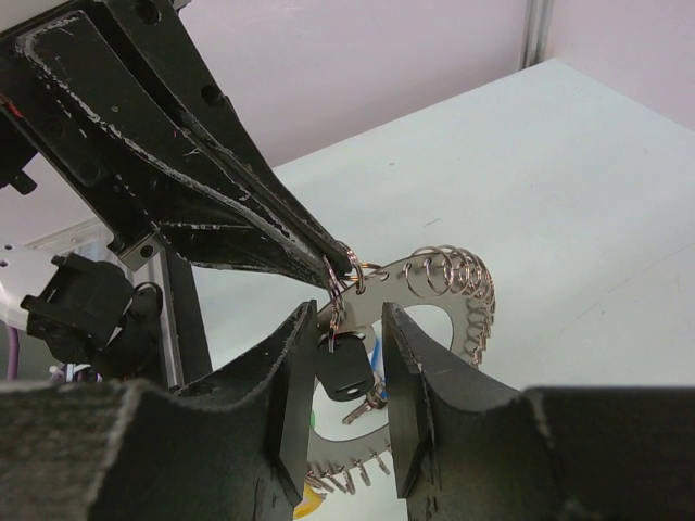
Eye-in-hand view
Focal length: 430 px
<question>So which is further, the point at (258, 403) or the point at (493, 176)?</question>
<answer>The point at (493, 176).</answer>
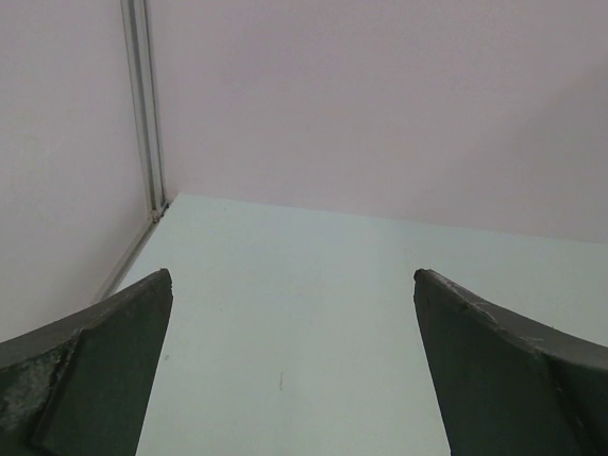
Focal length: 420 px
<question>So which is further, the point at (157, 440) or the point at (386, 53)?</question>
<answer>The point at (386, 53).</answer>
